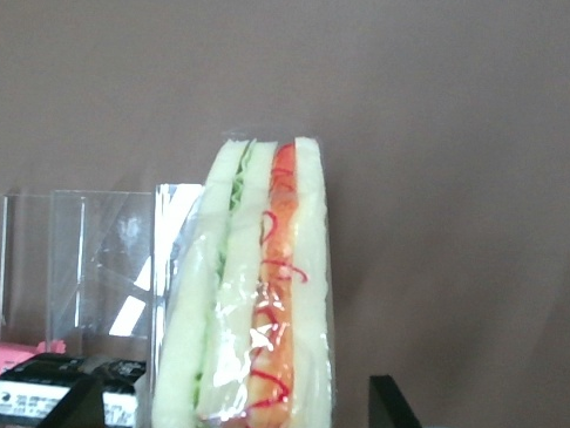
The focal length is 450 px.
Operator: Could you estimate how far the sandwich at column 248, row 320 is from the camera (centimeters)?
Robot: 14.1 centimeters
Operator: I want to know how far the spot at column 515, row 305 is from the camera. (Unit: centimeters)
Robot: 37.5 centimeters
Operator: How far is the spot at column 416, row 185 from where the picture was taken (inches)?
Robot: 14.8 inches
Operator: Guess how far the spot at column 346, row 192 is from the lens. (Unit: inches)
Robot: 14.8 inches
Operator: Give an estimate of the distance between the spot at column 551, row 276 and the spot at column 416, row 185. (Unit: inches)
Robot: 5.3 inches
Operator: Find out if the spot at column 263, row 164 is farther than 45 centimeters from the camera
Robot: No
